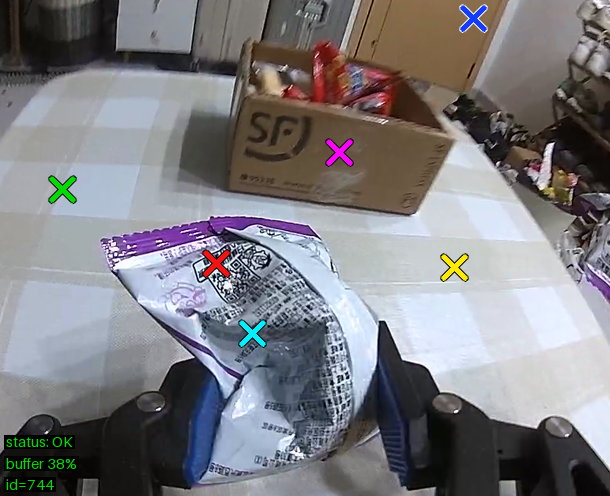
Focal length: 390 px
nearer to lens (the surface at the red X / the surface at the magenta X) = surface at the red X
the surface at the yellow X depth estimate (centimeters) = 40.0
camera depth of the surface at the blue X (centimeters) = 250.2
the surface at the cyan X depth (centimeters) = 9.8
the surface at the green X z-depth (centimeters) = 34.9
